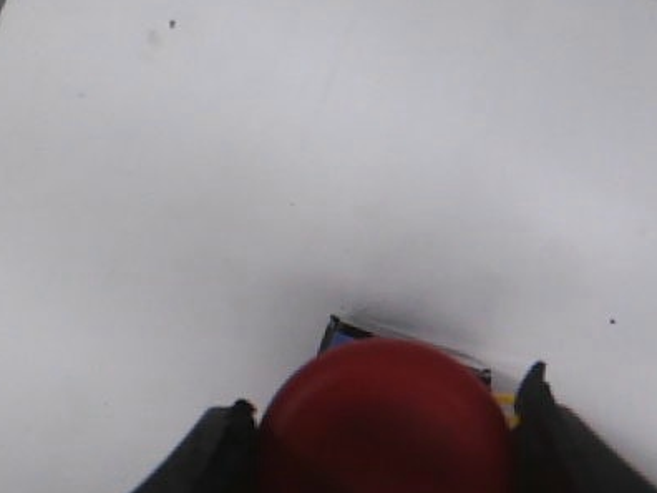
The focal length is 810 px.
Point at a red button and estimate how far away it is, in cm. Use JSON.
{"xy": [385, 460], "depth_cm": 11.5}
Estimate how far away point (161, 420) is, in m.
0.192
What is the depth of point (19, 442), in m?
0.192
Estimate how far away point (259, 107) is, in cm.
19.1
